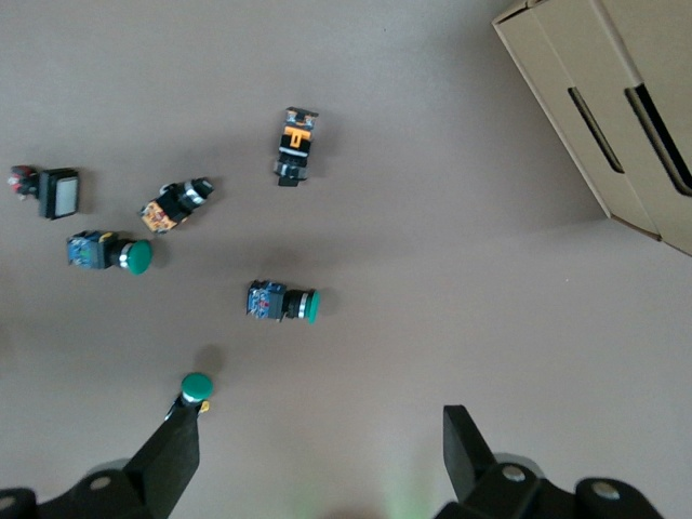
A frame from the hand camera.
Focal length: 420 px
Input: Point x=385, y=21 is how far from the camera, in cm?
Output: 38.9 centimeters.
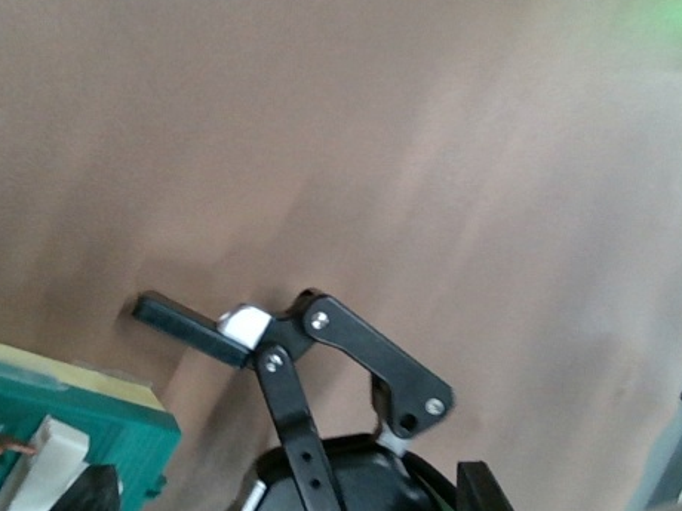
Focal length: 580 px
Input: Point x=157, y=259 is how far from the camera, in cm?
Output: 18.7 centimeters.
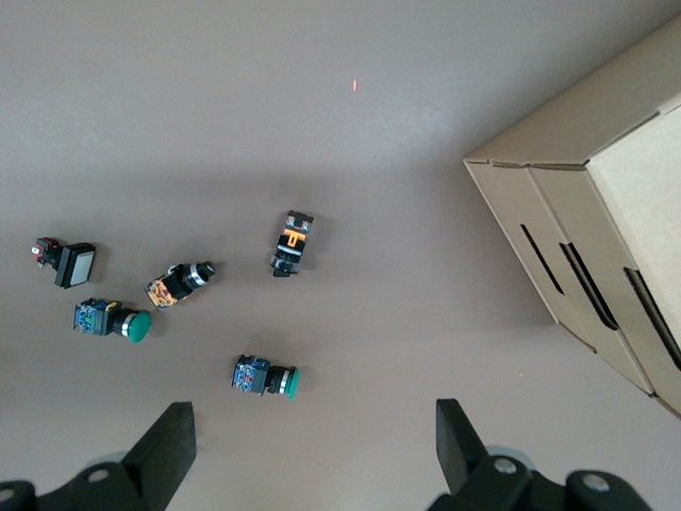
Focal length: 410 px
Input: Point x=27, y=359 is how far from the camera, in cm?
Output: 52.9 centimeters.
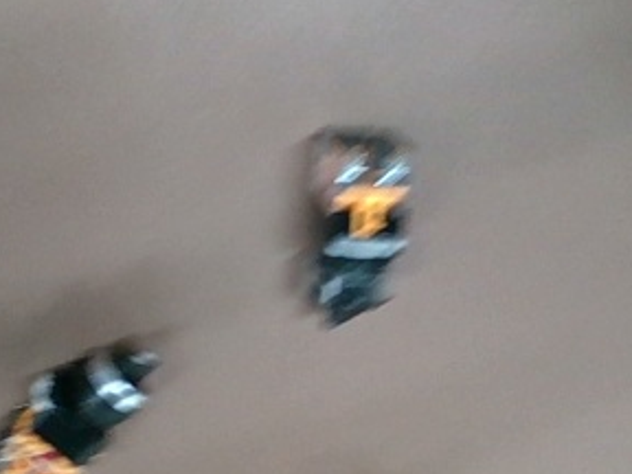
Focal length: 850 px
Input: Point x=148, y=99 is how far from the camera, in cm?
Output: 32.8 centimeters.
